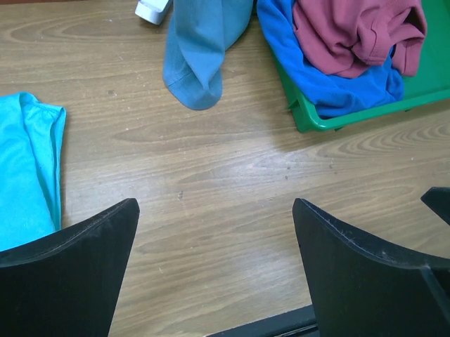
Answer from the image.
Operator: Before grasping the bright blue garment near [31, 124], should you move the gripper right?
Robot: no
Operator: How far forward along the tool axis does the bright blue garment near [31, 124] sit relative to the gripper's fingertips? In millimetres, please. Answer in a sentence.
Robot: Projected onto the approach axis, the distance from the fingertips to the bright blue garment near [31, 124] comes to 151mm.
